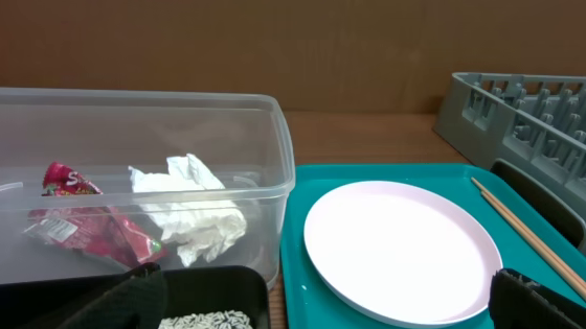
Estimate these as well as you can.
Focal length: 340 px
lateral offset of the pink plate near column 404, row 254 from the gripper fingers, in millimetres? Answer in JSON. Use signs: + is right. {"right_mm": 73}
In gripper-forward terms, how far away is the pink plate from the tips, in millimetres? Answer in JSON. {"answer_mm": 187}
